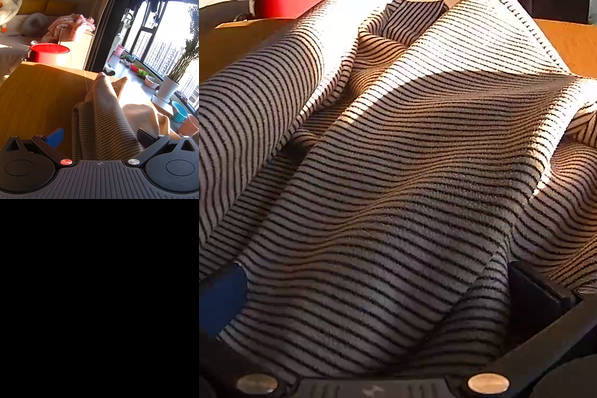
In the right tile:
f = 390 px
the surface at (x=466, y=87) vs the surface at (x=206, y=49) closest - The surface at (x=466, y=87)
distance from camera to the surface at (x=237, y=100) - 145mm
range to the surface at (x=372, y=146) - 152mm
